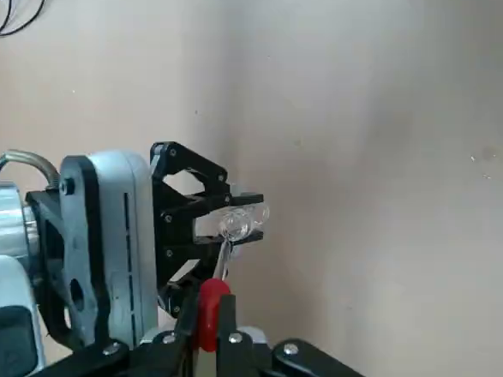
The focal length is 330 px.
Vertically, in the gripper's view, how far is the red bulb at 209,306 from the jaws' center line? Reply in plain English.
To line the gripper up with the red bulb at 209,306 in its own frame, it must move 8 millimeters up.
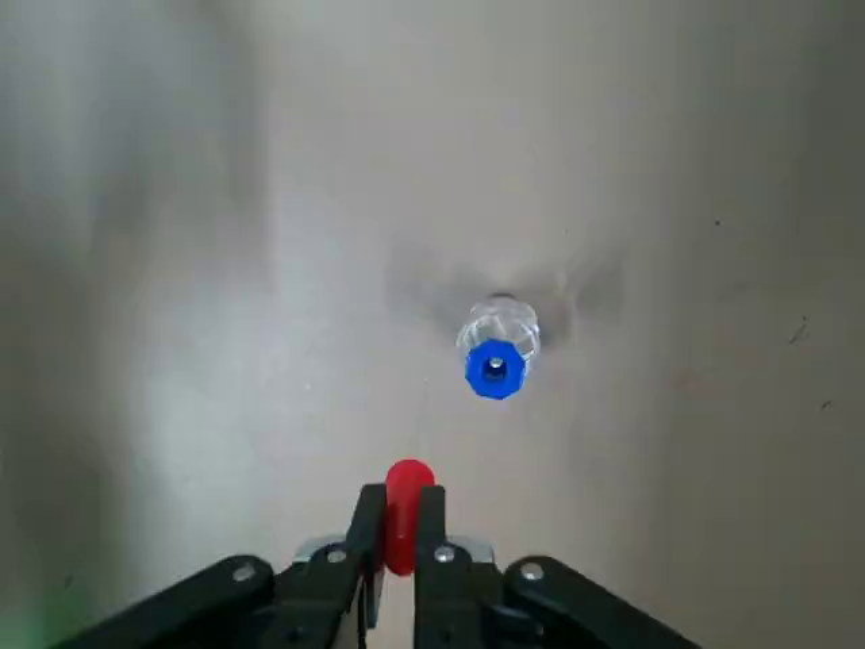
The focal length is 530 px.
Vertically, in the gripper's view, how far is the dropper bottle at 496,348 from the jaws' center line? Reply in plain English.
To line the gripper up with the dropper bottle at 496,348 in its own frame, it must move 25 millimeters up.
